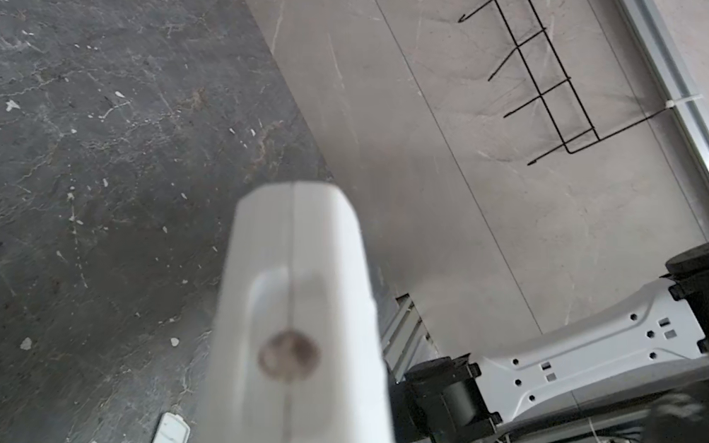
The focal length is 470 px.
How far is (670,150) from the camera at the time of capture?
0.70m

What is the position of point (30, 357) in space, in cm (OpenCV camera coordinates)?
(-19.8, 7.7, 27.2)

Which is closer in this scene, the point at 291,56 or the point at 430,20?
the point at 430,20

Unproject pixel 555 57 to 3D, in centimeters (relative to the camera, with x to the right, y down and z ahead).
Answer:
(28.7, -22.1, 72.1)

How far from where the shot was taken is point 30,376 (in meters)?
0.27

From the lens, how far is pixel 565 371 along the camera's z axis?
0.46 meters

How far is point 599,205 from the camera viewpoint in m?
0.74

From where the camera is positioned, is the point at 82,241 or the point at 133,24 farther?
the point at 133,24

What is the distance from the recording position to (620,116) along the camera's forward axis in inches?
27.86

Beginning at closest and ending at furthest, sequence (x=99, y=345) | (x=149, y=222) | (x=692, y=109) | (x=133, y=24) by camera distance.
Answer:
(x=99, y=345) → (x=149, y=222) → (x=133, y=24) → (x=692, y=109)

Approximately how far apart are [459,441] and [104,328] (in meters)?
0.35

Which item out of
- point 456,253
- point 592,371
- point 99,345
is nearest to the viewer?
point 99,345

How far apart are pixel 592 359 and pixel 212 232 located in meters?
0.38

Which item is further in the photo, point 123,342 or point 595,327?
point 595,327

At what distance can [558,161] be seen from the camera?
2.436 ft

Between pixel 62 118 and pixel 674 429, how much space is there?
0.42 meters

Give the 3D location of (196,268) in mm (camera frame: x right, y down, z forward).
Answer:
(-148, 40, 431)

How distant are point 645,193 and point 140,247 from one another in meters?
0.68

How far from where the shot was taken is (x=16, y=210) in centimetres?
30.4

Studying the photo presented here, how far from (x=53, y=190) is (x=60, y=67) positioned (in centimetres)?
11.8

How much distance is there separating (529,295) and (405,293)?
8.00 inches

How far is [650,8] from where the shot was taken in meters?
0.66

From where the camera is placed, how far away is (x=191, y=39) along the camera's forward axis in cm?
59.6
